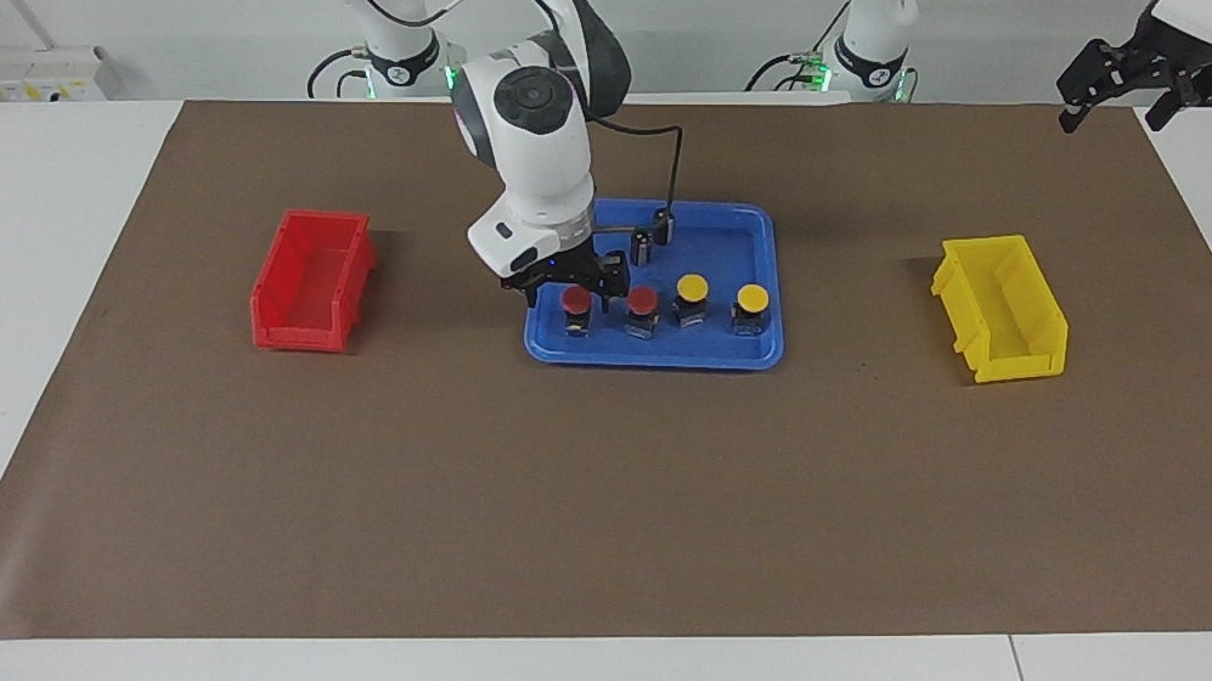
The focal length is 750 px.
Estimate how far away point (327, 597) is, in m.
0.801
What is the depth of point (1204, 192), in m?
1.165
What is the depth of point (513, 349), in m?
0.975
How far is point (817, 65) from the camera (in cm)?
143.8
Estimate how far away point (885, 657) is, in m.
0.774
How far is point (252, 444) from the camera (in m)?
0.897
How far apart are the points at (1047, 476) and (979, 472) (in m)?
0.081
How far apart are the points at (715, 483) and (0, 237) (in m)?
1.053
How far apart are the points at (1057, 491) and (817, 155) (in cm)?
57.2
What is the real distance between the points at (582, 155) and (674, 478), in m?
0.421
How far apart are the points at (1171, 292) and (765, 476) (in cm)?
65.4
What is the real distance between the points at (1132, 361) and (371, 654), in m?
0.991
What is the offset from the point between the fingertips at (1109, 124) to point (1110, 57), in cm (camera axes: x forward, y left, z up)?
-9.3, 5.8, 4.4
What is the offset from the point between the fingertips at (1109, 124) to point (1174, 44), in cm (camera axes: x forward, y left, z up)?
-12.2, 2.2, 4.8
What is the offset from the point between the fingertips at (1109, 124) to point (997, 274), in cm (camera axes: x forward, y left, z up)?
28.6, -2.6, -16.1
